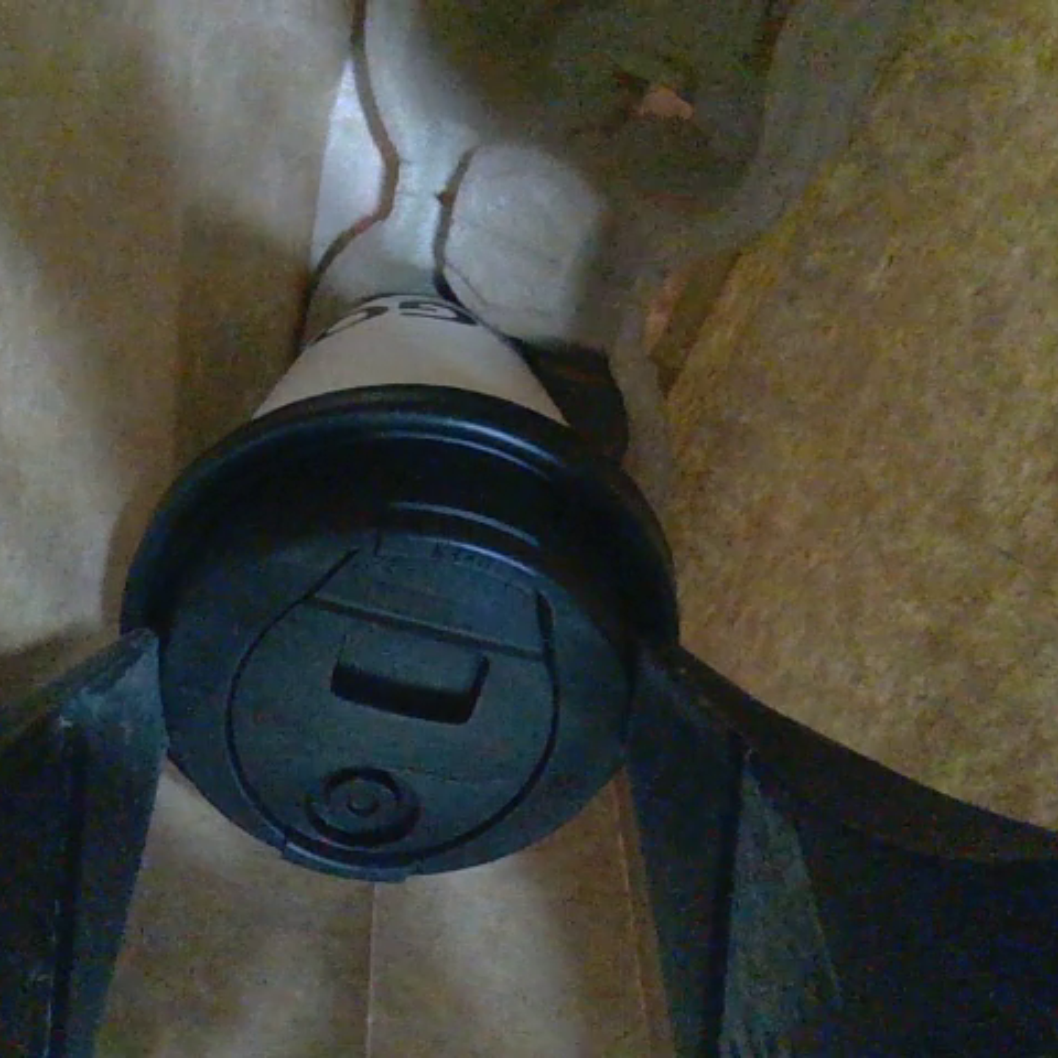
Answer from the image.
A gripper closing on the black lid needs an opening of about 7.5 centimeters.
